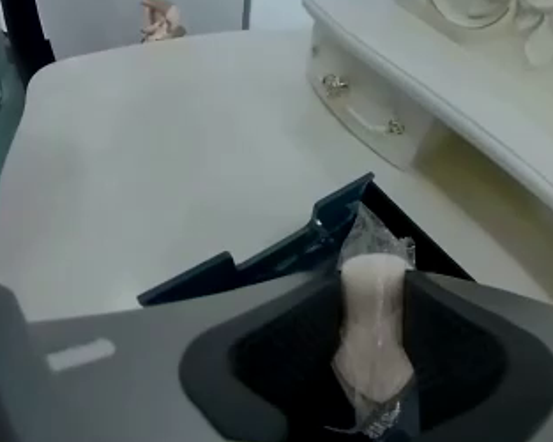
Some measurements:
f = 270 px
the surface at (x=166, y=205) distance to camera:
20.8 cm
the surface at (x=484, y=278) depth value:
17.4 cm
sensor-to-surface at (x=209, y=92) distance:
27.2 cm
the surface at (x=476, y=23) z-depth:
16.4 cm
the surface at (x=166, y=205) / the surface at (x=368, y=182) distance:
14.6 cm
